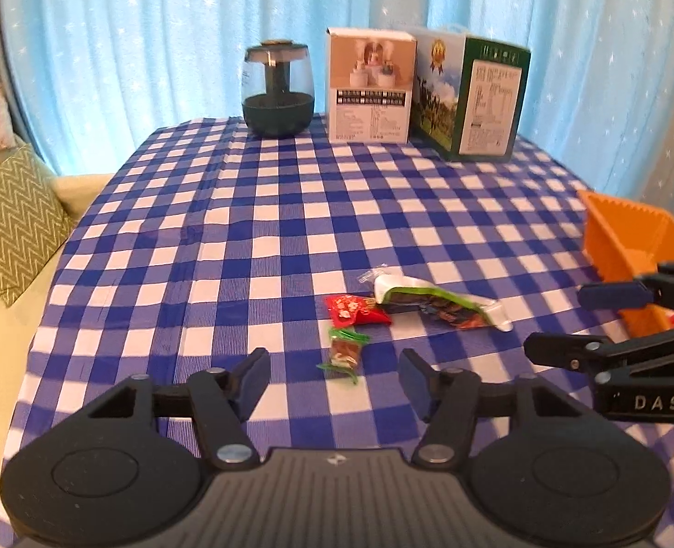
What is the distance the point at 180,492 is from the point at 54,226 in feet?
3.75

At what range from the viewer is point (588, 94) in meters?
0.62

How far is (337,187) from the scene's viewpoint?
418 millimetres

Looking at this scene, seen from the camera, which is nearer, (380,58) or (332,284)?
(332,284)

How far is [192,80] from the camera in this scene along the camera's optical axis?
2.461ft

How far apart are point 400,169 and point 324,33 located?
1.610 feet

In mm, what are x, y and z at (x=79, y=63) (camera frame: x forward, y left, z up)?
(684, 794, 646)

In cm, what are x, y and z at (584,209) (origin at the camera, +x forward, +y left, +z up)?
(41.8, -37.6, 9.7)

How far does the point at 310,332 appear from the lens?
0.867ft

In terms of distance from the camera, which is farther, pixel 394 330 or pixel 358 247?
pixel 358 247

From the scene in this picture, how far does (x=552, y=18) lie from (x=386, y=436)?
946 mm

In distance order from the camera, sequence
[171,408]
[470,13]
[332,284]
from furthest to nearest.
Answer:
[470,13]
[332,284]
[171,408]

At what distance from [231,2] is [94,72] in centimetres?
50.6

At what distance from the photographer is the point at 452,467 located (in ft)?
0.18

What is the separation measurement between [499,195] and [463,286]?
0.643 feet

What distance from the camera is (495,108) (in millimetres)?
437

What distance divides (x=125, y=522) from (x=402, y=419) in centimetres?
20.2

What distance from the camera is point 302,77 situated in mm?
515

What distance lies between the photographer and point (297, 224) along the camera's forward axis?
0.36 m

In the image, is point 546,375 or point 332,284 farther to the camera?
point 332,284

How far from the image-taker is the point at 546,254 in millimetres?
344

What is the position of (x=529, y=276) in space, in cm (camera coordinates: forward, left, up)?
(31.6, -19.9, -0.3)

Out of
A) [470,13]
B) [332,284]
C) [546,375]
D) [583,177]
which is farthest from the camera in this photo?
[583,177]
